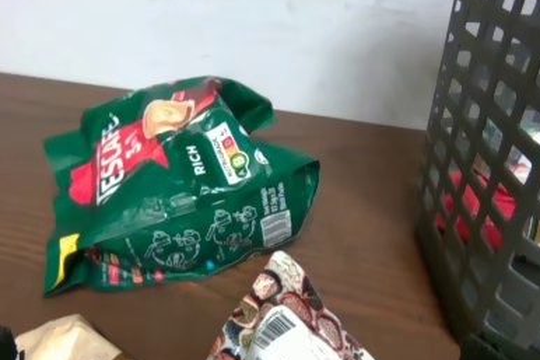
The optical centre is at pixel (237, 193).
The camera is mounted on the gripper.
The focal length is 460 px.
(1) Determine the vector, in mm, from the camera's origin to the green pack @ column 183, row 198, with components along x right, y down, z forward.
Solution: -37, 4, 305
